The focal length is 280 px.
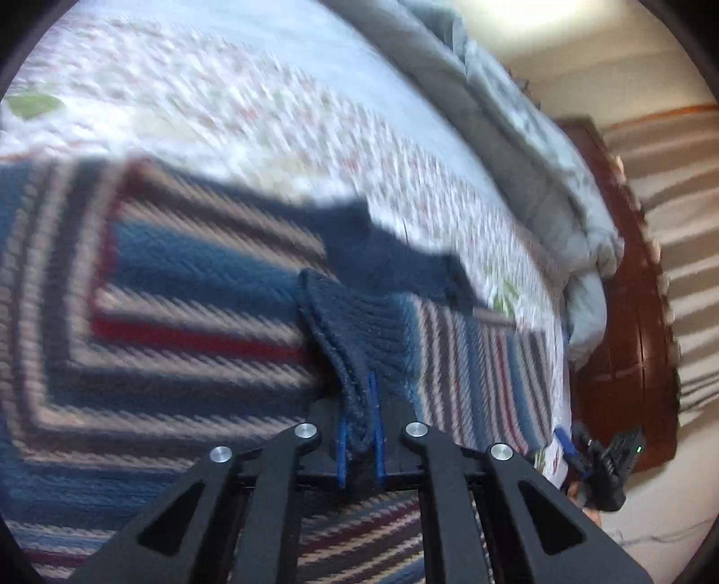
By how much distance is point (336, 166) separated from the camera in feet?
0.678

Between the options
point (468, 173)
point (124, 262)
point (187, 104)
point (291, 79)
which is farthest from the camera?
point (468, 173)

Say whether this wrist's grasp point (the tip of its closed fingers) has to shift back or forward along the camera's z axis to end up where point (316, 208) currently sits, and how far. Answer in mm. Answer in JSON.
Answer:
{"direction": "forward", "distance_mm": 32}

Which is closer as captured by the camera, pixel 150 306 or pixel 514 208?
pixel 150 306

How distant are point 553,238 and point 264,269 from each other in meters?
0.686

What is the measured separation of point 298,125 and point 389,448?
233mm

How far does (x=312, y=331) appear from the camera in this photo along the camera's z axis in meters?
0.135

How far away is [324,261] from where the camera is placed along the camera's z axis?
0.157 metres

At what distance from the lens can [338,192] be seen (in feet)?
0.656

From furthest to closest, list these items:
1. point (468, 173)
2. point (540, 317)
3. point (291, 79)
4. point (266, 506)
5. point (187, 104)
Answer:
point (540, 317) > point (468, 173) > point (291, 79) > point (187, 104) > point (266, 506)

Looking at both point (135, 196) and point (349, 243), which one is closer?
point (135, 196)

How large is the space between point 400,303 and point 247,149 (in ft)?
0.486

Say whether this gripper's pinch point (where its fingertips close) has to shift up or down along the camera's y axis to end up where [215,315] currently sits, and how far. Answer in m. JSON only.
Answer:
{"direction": "up", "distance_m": 0.031}

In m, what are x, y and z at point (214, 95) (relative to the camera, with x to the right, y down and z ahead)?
(-0.108, -0.158, 0.140)

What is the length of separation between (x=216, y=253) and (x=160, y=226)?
3.1 cm

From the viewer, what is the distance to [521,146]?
0.466 metres

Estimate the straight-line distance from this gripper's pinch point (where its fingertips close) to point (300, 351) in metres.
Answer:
0.031

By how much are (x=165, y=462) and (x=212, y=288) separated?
7.6 cm

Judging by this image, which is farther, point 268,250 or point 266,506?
point 268,250

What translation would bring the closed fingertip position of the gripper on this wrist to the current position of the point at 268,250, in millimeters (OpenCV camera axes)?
(-46, -63, 2)

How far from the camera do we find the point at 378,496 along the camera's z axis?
13.4 cm

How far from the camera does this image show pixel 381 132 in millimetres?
276

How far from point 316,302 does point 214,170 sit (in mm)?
101

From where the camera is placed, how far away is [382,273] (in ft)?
0.629

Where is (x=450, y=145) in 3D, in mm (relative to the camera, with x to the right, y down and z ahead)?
(174, -304, 439)

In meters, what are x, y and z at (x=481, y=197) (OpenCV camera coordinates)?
(0.217, -0.192, 0.429)

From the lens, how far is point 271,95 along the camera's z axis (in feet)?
0.588
